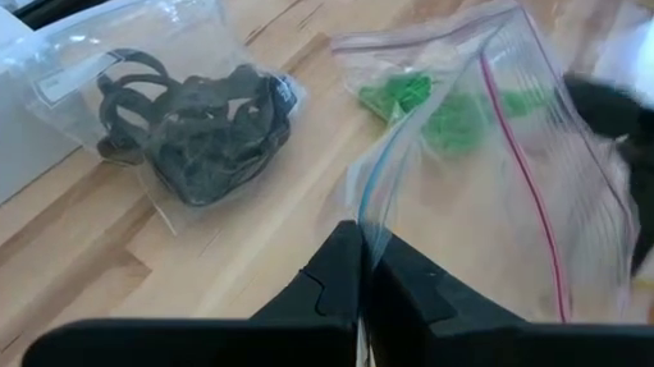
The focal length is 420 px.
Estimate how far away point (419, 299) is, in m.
0.065
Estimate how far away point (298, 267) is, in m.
0.253
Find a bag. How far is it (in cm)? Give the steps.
Location: (150, 86)
Opposite edges: (91, 9), (239, 187)
Size in pixels = sqrt((239 - 91)^2 + (187 - 9)^2) = 231 px
True size ≈ 14.7 cm
Depth = focal length * true size / size in pixels = 420 * 14.7 / 231 = 26.7 cm
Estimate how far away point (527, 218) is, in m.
0.278
